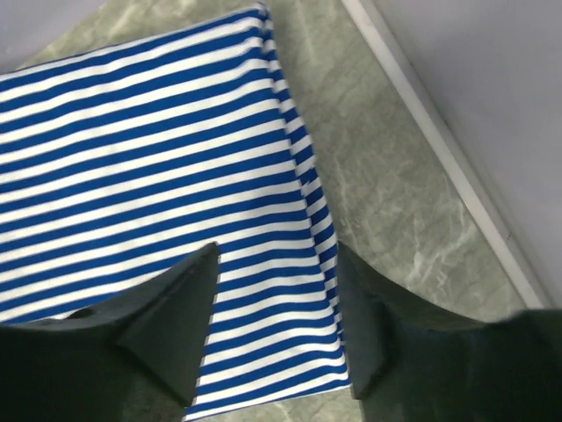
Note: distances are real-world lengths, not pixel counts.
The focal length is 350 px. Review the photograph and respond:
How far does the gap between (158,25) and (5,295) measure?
169mm

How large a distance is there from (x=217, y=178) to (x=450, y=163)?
0.437 feet

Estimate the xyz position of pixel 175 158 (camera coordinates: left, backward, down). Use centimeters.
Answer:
(5.8, -17.6, -2.6)

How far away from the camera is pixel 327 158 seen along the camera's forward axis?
0.196 meters

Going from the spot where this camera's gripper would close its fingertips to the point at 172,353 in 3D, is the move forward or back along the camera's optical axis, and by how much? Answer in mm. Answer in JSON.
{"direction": "back", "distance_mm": 57}

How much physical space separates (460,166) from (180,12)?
17.8 centimetres

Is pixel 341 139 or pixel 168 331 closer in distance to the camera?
pixel 168 331

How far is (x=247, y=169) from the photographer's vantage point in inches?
6.90

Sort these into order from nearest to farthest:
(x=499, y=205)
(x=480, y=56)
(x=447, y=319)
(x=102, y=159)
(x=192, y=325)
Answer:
1. (x=447, y=319)
2. (x=192, y=325)
3. (x=480, y=56)
4. (x=102, y=159)
5. (x=499, y=205)

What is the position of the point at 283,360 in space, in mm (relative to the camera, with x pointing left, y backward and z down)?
(3, -189, 83)

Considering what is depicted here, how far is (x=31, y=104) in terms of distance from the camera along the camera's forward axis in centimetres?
17.3

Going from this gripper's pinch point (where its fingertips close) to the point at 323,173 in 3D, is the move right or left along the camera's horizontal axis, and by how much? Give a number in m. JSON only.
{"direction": "right", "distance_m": 0.026}

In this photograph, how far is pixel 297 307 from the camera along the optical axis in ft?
0.597

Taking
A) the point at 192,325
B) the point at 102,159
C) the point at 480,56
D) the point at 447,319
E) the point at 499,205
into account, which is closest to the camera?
the point at 447,319

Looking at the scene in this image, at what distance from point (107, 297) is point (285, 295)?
9.7 cm

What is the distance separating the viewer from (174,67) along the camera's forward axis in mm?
169

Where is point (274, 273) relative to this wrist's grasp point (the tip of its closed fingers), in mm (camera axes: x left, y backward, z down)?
(2, -32, 15)

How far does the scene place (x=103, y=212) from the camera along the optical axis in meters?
0.181

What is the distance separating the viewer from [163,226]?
182mm

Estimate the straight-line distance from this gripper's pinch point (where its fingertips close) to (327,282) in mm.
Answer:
46

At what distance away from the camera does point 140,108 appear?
0.172m

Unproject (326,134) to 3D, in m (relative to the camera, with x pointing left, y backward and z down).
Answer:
(-0.021, -0.194, -0.042)

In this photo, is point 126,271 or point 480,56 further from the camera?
point 126,271

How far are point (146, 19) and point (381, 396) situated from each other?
202 mm

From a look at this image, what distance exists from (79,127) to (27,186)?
43 mm

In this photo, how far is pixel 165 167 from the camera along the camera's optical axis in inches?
6.97
